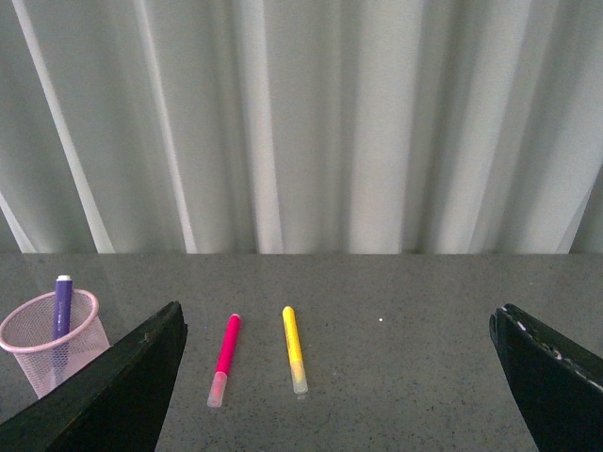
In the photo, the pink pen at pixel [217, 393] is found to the left of the gripper.
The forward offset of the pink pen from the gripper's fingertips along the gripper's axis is eighteen centimetres.
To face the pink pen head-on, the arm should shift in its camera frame down.
